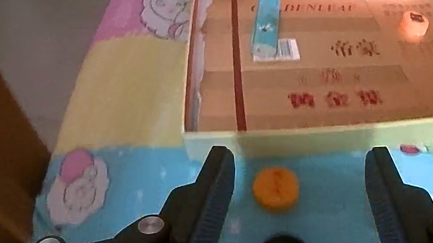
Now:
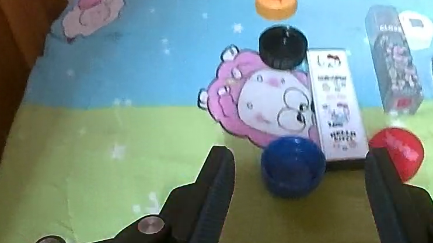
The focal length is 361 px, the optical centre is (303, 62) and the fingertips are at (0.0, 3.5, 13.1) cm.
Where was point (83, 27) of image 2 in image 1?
[69, 211]
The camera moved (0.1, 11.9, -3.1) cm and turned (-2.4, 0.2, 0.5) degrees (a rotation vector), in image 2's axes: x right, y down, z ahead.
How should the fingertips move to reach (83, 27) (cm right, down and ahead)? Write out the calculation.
Same point in image 1: (69, 211)
Lens distortion: too large to triangulate
Depth: about 22.2 cm
Right of the camera: about -15.7 cm
Down from the camera: about -2.5 cm
From the fingertips = (right, down, depth) - fingertips = (-15.7, -2.5, 22.2) - (0.0, 3.5, 13.1) = (-15.7, -6.0, 9.1) cm
Between the fingers? no
